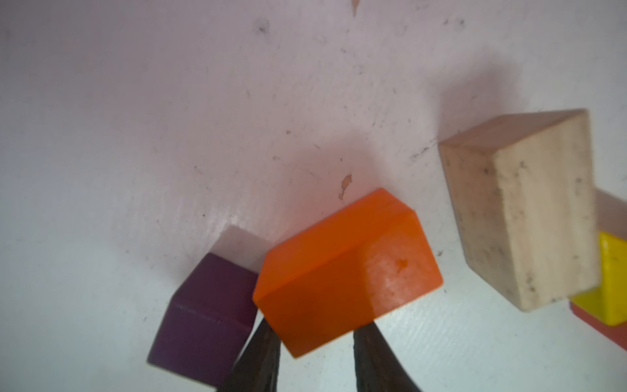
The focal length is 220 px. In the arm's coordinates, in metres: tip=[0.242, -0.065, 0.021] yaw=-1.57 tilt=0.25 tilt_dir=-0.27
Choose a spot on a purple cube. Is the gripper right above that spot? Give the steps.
Purple cube: pixel (206, 318)
Going straight down, the gripper lands at: (314, 316)
Gap right in the picture ≈ -0.038 m
Gap up in the picture ≈ 0.014 m
Picture right, in the arm's axes = (cos(yaw), sin(yaw)) = (cos(-1.57), sin(-1.57)) = (0.001, -1.000)
Picture up, in the arm's axes = (-sin(yaw), cos(yaw)) = (1.000, 0.001)
Move = gap right · picture right + gap up · picture up = -0.038 · (0.001, -1.000) + 0.014 · (1.000, 0.001) = (0.014, 0.038) m
New position = tip + move = (0.242, -0.065) + (0.014, 0.038) = (0.256, -0.027) m
Length of the move = √(0.014² + 0.038²) = 0.040 m
Lined up (within 0.02 m)? 0.040 ≥ 0.02, so no
